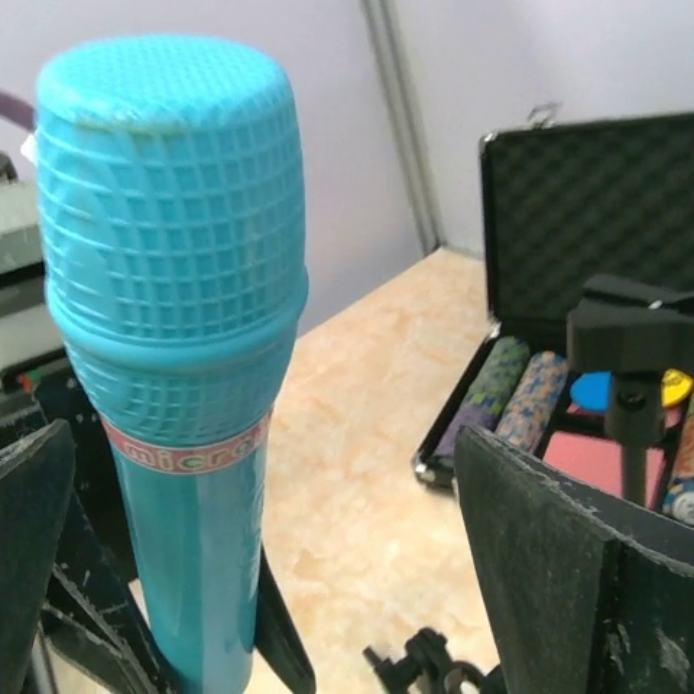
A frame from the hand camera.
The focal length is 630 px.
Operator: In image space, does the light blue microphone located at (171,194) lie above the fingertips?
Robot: Yes.
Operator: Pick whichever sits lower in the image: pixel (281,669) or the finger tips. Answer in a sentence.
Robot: Pixel (281,669) is lower in the image.
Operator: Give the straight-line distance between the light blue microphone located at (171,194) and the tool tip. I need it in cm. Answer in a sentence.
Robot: The Euclidean distance from the gripper fingertips to the light blue microphone is 7.8 centimeters.
